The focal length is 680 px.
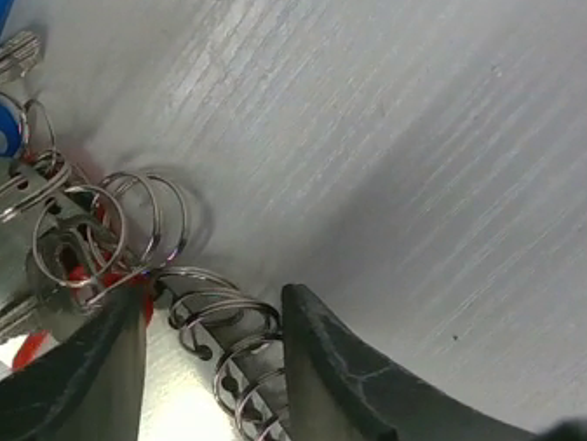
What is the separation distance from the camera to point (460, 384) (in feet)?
0.492

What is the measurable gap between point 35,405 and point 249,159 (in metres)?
0.077

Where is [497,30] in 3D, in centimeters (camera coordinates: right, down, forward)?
(3.7, -3.5, 12.8)

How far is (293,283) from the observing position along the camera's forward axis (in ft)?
0.495

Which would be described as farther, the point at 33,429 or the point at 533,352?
the point at 533,352

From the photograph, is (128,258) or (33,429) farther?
(128,258)

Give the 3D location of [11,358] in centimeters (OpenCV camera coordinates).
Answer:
(-7.2, 3.5, 16.8)

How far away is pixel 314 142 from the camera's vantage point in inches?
5.56

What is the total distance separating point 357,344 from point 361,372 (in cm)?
1.3

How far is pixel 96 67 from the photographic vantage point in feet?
0.479

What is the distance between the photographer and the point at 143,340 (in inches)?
5.46

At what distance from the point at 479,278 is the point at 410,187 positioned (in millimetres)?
23

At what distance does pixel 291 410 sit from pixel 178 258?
0.141 ft

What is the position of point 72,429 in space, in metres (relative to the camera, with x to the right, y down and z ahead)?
(-0.025, 0.023, 0.074)

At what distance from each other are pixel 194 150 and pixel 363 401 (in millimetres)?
78

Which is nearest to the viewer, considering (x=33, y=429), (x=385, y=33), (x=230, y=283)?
(x=33, y=429)

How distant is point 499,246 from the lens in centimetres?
14.0

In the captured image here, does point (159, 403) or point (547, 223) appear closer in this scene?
point (547, 223)

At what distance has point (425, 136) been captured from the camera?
0.136 metres

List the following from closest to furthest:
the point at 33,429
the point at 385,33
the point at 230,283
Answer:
the point at 33,429, the point at 385,33, the point at 230,283

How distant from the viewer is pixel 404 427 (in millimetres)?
76

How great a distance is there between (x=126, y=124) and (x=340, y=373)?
0.081 metres

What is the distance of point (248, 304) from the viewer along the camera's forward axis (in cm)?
14.8
